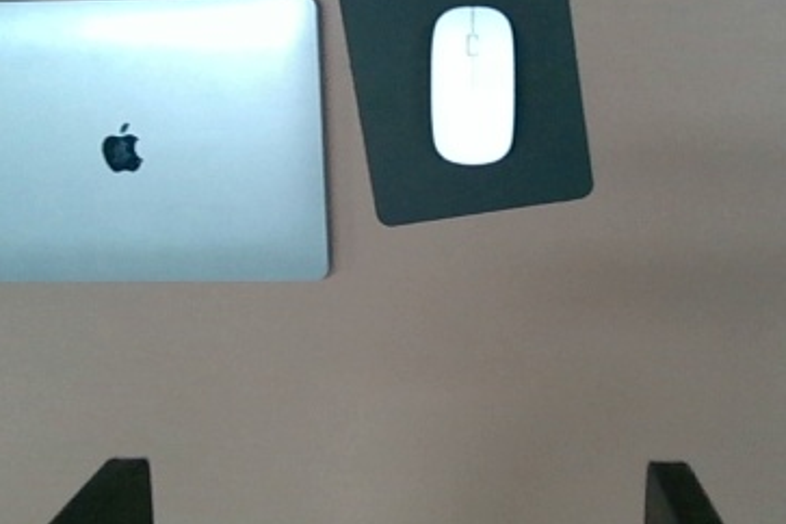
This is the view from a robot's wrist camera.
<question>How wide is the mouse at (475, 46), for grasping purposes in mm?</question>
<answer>58</answer>
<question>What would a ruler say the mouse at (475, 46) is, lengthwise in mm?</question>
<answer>112</answer>
